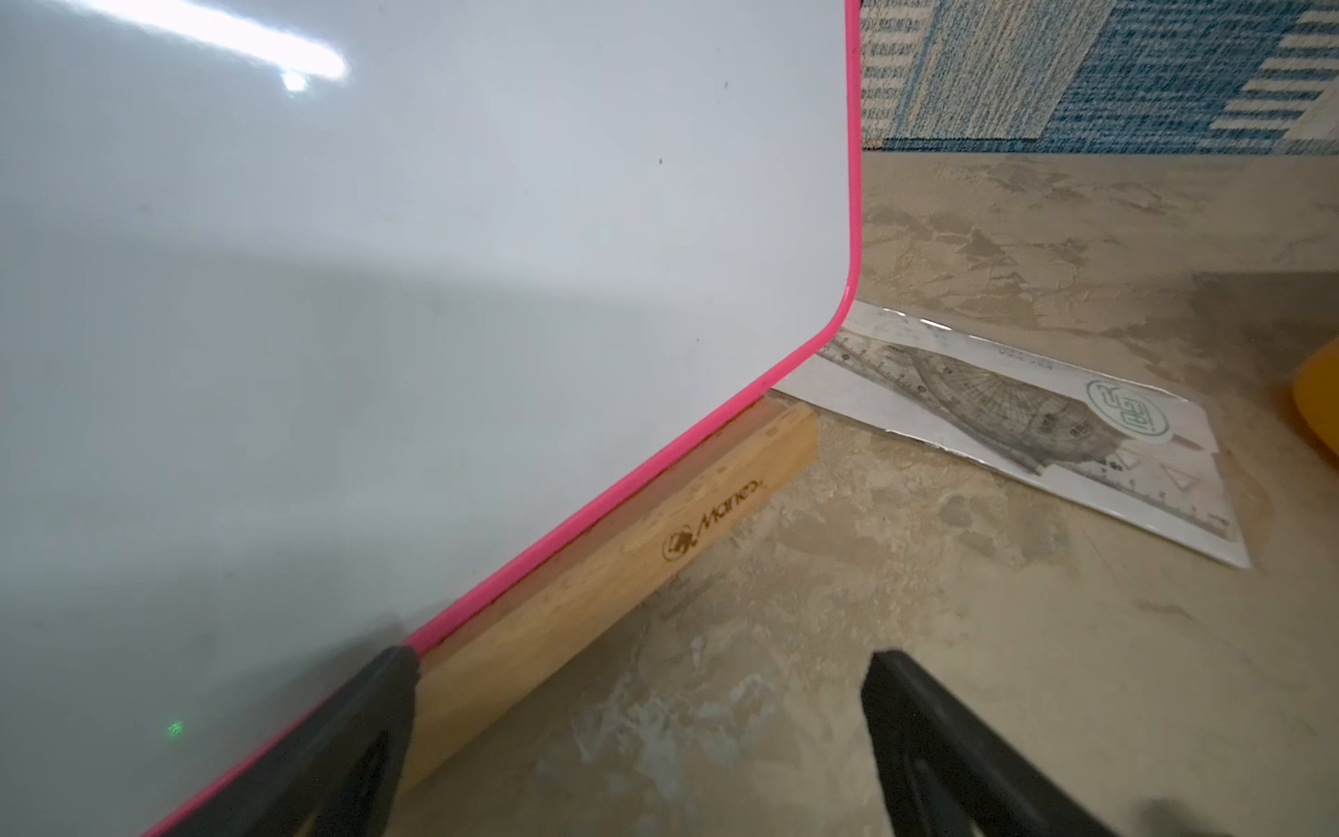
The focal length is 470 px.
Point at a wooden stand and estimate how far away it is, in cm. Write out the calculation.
Location: (644, 542)
Edges: (564, 548), (619, 618)
Size in the image = sqrt((619 - 564)**2 + (618 - 548)**2) = 89 px
Real size ~ 2.1 cm
Depth = focal length * real size / size in the image = 470 * 2.1 / 89 = 11.1 cm
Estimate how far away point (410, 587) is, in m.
0.103
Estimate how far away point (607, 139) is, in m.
0.102
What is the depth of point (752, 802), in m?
0.132
